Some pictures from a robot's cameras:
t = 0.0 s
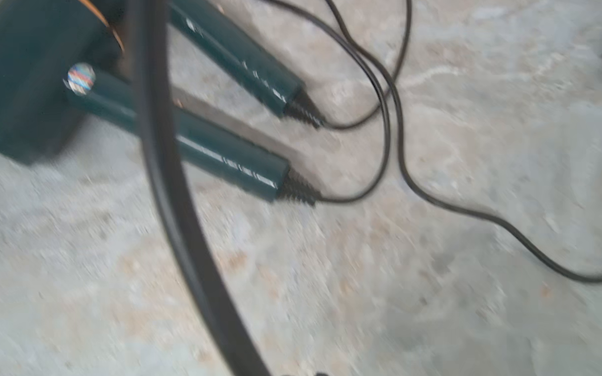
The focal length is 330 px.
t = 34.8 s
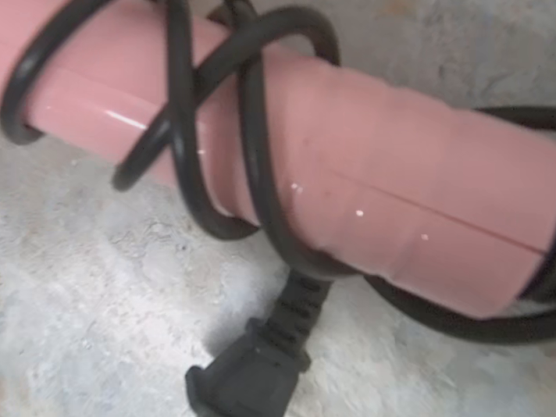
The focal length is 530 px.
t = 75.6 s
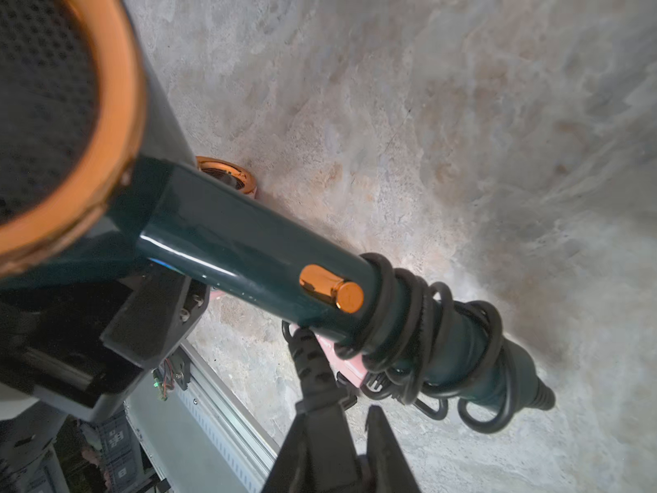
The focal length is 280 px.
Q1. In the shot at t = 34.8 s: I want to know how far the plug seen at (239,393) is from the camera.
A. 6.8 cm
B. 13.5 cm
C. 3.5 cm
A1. B.

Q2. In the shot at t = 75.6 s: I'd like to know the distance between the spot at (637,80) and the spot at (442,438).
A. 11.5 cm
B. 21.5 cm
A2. B.

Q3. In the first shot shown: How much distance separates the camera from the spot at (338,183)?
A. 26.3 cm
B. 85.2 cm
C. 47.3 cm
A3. A.

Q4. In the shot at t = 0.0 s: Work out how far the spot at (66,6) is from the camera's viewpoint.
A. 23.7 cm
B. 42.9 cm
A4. A.

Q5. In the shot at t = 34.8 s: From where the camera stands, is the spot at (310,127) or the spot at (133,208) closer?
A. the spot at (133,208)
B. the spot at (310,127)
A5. B.

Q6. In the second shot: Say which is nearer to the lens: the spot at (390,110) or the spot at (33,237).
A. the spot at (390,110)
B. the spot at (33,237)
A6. A.

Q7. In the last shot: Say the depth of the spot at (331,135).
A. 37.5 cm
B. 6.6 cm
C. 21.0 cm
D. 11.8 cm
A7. C.

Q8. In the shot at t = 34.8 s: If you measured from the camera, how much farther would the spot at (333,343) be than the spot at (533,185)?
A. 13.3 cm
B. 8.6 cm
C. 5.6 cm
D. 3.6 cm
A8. C.

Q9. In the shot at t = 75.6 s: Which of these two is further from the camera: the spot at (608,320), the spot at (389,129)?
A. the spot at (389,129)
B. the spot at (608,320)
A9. A.

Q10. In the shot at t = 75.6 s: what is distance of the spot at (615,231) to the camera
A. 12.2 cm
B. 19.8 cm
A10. A.

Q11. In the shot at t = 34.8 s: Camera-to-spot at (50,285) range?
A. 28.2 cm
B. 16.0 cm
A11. B.

